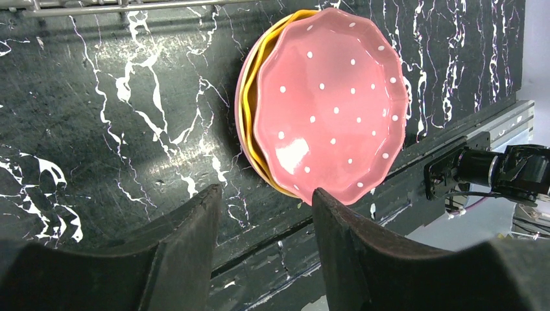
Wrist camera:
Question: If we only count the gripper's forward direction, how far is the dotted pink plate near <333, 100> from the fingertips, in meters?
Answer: Around 0.153 meters.

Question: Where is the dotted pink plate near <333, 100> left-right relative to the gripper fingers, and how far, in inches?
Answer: 2.7 inches to the right.

